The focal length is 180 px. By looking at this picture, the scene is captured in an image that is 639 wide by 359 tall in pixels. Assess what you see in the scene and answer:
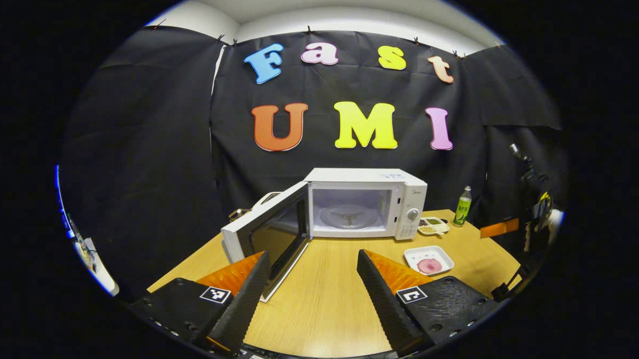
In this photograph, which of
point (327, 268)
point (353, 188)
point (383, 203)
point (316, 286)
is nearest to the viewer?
point (316, 286)

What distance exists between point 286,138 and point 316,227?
531mm

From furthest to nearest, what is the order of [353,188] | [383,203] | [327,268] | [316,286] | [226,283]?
[383,203] > [353,188] > [327,268] > [316,286] > [226,283]

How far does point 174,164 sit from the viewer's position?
60.5cm

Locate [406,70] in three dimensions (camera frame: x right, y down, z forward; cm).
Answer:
(53.0, -76.8, 74.6)

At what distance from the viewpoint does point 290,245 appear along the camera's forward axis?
45.5 centimetres

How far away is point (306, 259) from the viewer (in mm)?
466

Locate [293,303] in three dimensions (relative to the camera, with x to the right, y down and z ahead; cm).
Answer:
(-5.8, 31.8, 28.6)

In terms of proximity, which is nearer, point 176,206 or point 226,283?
point 226,283

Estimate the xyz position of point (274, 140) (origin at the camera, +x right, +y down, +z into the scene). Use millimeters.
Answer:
(-233, -231, 857)

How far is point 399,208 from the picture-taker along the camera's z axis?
518 millimetres

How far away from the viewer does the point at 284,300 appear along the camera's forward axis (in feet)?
0.969

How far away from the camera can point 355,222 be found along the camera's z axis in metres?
0.622

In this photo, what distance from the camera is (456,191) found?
820 mm

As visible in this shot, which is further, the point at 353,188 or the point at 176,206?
the point at 176,206

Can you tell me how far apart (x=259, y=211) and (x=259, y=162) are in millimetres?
635

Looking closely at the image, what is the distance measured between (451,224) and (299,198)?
26.89 inches

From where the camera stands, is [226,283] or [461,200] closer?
[226,283]

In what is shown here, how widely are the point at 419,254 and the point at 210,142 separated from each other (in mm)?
1131

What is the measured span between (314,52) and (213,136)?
81.8cm

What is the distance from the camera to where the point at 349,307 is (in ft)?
0.889

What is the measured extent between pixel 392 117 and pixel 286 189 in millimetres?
732

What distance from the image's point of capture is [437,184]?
0.832m
